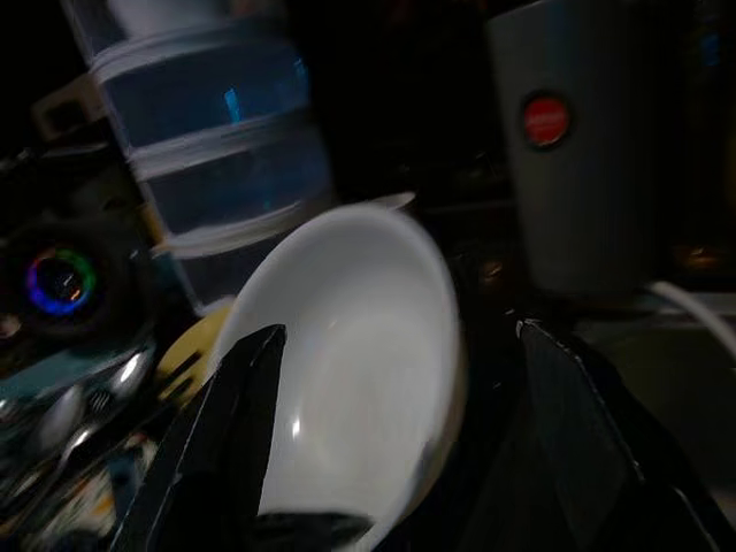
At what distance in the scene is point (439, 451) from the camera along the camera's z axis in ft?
0.526

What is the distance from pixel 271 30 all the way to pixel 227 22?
62 mm

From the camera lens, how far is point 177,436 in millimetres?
69

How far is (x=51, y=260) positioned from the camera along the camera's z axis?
52.6cm

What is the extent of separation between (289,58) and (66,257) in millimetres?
348

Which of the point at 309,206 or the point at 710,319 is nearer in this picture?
the point at 710,319

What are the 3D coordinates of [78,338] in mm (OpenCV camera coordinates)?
(-340, 88, 537)

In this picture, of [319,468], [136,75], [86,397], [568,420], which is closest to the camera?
[568,420]

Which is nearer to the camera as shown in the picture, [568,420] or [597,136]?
[568,420]

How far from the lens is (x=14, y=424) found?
0.431 meters

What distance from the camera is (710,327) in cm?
35.5

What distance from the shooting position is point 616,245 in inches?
14.60

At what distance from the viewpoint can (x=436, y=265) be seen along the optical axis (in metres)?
0.179

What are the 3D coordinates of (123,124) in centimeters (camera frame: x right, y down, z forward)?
(-27.8, -15.8, 52.2)

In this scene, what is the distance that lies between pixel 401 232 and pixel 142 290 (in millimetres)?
473

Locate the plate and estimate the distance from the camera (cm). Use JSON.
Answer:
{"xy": [357, 369], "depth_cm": 23.0}

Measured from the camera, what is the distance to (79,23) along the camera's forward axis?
50.1 cm

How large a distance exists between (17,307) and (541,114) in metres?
0.594
